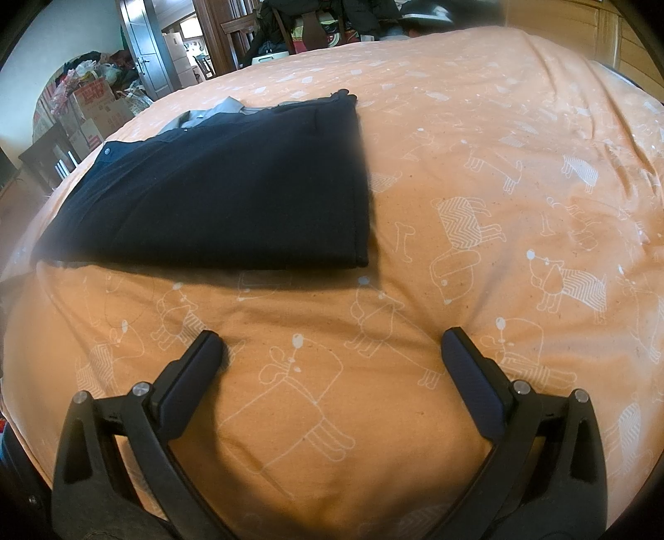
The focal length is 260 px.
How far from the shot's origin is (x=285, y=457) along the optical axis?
6.6 centimetres

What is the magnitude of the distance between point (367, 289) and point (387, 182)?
2.94 inches

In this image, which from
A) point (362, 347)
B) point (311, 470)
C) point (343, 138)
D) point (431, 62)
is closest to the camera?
point (311, 470)

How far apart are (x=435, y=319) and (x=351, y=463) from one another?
66mm

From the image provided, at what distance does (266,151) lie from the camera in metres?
0.150

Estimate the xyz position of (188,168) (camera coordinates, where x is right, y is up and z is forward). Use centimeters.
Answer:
(-9.5, 6.0, 14.2)

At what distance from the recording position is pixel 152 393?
55 millimetres

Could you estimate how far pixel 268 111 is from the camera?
0.837 feet

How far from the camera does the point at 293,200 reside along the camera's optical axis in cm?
11.9

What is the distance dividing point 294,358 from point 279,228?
0.181 feet

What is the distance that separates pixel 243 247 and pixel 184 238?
0.111ft

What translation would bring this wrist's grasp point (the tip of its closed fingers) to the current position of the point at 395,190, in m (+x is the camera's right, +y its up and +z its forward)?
(0.038, 0.077, 0.012)

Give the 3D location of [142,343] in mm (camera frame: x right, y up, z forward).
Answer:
(-91, -42, 92)

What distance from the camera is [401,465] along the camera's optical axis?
2.41 inches

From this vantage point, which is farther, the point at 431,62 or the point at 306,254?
the point at 431,62

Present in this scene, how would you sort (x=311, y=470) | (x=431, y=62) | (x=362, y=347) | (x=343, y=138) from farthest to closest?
(x=431, y=62), (x=343, y=138), (x=362, y=347), (x=311, y=470)

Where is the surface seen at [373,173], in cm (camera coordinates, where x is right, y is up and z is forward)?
(2.9, 5.5, 15.6)

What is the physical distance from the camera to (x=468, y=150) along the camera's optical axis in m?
0.158

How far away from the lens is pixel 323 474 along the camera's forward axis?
6.2cm

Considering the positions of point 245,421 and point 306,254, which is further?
point 306,254

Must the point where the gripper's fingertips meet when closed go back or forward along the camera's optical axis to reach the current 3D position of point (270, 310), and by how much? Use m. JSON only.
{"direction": "back", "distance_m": 0.024}

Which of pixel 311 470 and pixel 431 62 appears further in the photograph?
pixel 431 62

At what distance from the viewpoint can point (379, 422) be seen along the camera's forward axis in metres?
0.073

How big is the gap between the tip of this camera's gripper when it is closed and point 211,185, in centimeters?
10.4

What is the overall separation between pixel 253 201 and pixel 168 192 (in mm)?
63

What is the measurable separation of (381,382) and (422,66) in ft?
1.693

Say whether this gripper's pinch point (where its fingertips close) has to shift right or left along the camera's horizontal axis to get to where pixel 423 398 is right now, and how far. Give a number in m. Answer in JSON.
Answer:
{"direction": "right", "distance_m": 0.033}
